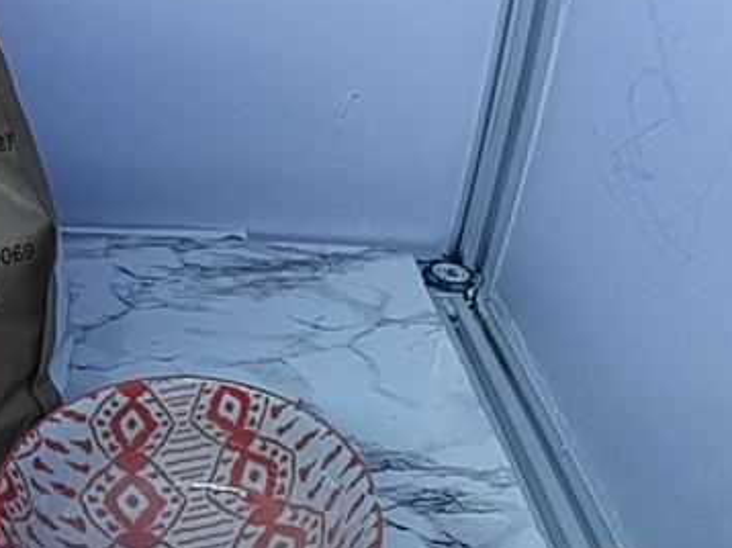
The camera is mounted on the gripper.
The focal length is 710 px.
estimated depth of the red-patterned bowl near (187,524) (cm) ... 24.2
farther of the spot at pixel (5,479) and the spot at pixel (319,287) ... spot at pixel (319,287)
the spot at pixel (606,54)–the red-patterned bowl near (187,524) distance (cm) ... 33.0
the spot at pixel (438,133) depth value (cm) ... 49.6
